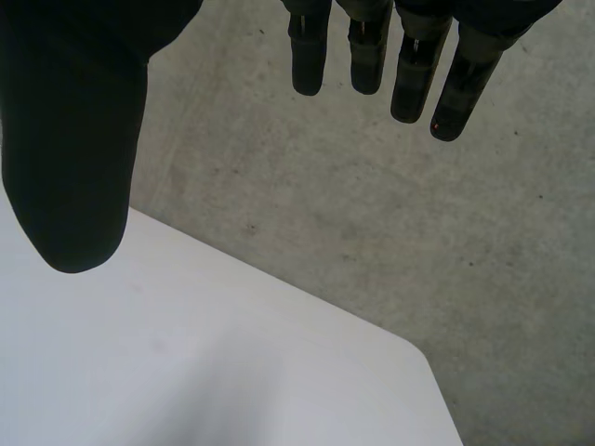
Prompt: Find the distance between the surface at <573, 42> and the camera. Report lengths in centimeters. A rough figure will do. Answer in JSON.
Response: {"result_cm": 62}

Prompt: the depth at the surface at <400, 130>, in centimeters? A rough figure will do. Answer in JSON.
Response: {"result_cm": 69}

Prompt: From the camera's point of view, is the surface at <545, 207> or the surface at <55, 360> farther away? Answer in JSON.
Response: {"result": "surface at <545, 207>"}

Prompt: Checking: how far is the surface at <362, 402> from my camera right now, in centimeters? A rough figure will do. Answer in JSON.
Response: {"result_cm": 52}

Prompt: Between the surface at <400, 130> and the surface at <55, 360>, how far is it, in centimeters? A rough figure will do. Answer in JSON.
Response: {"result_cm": 63}

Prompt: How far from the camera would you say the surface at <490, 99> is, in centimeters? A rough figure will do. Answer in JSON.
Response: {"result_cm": 66}

